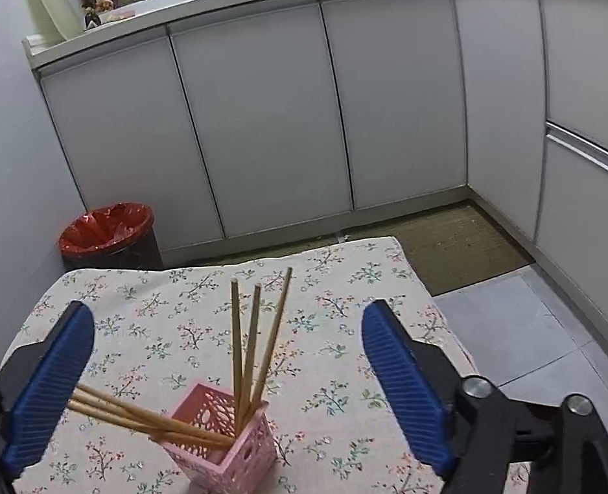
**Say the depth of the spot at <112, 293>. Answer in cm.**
Roughly 60.8 centimeters.

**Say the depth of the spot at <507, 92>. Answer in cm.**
Roughly 87.4 centimeters.

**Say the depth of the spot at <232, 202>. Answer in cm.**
Roughly 116.3 centimeters.

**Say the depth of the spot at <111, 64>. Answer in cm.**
Roughly 88.9 centimeters.

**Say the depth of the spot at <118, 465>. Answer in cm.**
Roughly 36.9 centimeters.

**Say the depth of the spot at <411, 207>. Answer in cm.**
Roughly 127.6 centimeters.

